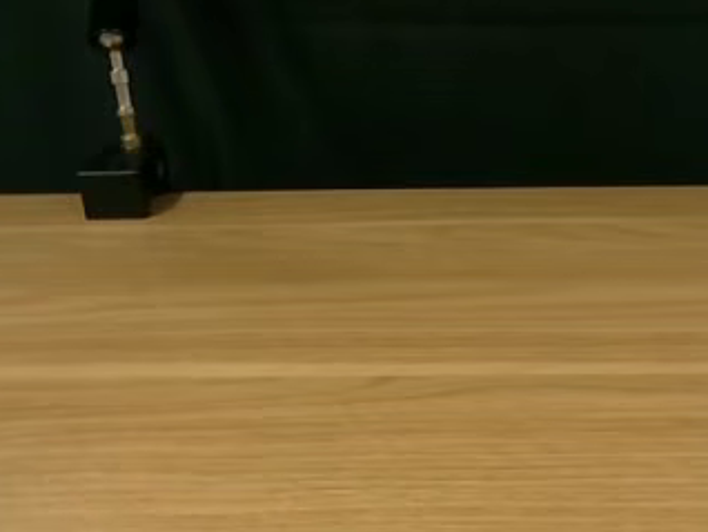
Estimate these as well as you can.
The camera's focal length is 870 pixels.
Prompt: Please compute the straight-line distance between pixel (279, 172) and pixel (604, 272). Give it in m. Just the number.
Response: 0.350

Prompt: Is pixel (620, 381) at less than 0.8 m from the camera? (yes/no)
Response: yes

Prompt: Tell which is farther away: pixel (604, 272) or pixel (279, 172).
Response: pixel (279, 172)

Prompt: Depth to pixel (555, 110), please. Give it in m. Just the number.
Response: 0.707

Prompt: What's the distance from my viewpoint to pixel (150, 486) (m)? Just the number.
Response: 0.356

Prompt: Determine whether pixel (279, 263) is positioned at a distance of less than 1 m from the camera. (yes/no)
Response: yes

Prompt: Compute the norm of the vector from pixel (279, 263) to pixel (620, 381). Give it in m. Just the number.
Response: 0.221

